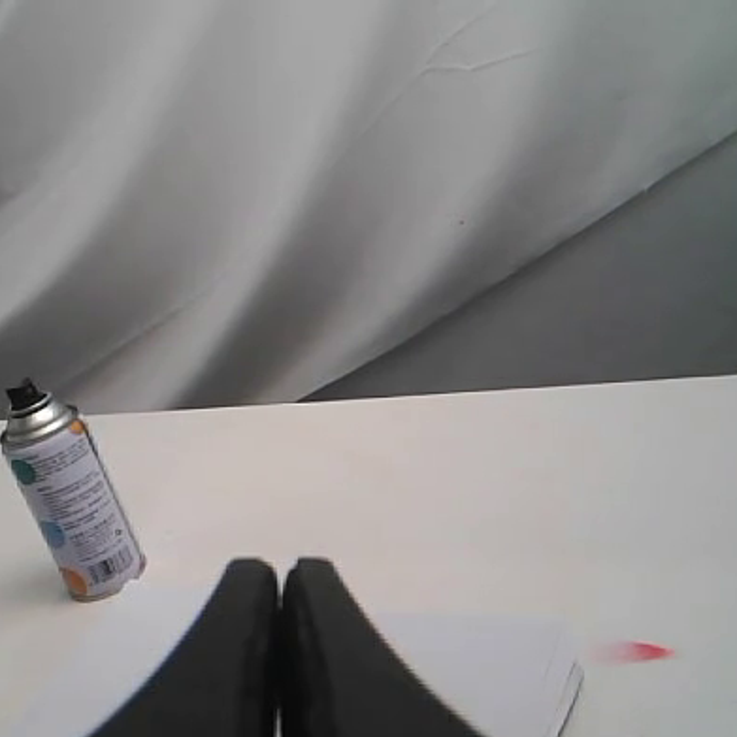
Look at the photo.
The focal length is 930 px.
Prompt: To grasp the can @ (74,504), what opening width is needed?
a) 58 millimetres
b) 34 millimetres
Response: a

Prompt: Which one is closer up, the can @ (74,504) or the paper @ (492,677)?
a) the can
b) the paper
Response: b

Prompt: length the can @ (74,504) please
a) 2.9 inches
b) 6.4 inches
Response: b

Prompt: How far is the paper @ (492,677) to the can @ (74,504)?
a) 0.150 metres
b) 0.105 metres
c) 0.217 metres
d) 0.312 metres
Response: d

